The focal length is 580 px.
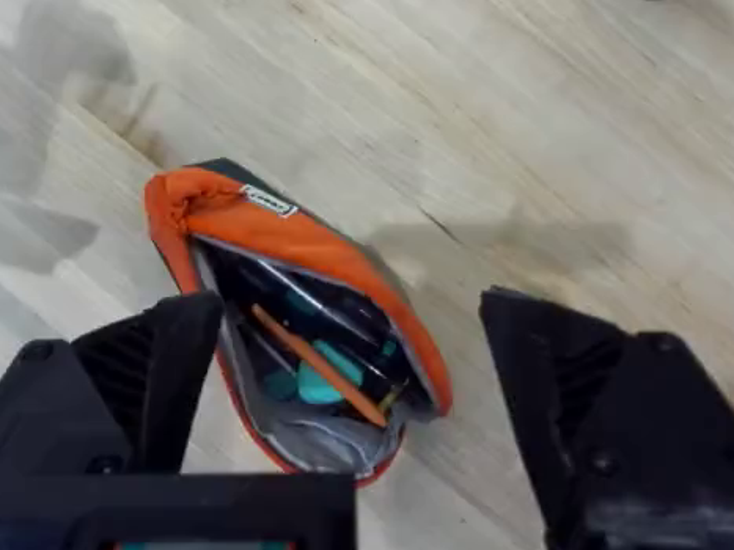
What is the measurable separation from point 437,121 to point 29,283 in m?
0.309

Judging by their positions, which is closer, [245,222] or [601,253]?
[245,222]

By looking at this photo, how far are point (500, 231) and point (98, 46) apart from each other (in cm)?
30.7

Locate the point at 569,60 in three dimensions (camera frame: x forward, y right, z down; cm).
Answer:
(38.3, 13.4, -14.2)

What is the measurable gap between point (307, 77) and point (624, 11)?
21.4 centimetres

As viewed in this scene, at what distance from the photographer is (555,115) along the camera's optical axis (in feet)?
1.262

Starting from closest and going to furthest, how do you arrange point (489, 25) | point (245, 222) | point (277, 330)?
point (245, 222) < point (277, 330) < point (489, 25)

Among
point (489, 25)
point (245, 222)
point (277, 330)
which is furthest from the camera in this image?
point (489, 25)

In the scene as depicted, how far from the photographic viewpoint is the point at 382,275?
393 millimetres

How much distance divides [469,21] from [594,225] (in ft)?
0.525

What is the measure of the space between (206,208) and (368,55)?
6.35 inches

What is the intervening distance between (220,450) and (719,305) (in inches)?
13.75

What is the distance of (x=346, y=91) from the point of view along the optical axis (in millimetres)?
388

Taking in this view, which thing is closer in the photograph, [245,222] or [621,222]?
[245,222]

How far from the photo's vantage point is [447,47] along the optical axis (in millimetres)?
385

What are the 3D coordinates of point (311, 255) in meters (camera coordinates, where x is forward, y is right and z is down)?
(0.302, -0.029, -0.010)

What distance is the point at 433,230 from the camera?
39.0cm

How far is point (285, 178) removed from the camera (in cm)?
39.2

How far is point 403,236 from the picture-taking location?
0.391m

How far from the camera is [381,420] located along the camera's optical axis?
1.192 ft

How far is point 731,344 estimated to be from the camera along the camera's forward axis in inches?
15.23

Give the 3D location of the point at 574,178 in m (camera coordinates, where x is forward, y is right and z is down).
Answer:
(0.386, 0.137, -0.064)

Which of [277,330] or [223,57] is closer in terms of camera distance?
[277,330]
